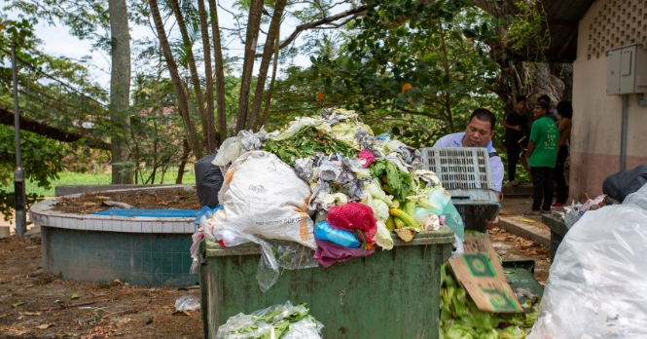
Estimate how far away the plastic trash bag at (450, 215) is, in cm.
378.7
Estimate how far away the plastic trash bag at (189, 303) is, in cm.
521.9
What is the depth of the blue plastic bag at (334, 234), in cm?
327.1
